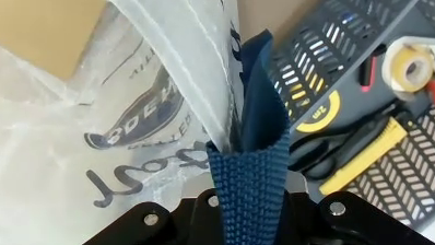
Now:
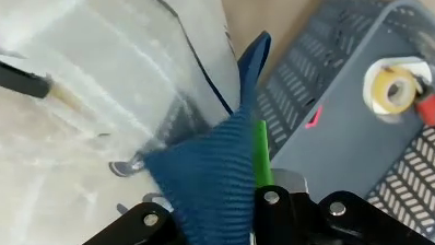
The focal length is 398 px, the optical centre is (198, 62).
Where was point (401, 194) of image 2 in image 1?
[403, 169]
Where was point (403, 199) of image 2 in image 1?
[405, 175]
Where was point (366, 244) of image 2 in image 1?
on the gripper
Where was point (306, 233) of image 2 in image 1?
on the gripper
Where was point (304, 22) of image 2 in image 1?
out of view
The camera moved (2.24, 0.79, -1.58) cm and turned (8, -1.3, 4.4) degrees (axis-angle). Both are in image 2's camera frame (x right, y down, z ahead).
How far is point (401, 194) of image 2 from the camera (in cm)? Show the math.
Same point in image 1: (403, 169)
Lens distortion: too large to triangulate
Estimated depth ≈ 36.8 cm
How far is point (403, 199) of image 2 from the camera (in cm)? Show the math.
Same point in image 1: (405, 175)
Lens distortion: too large to triangulate
Estimated depth ≈ 36.0 cm
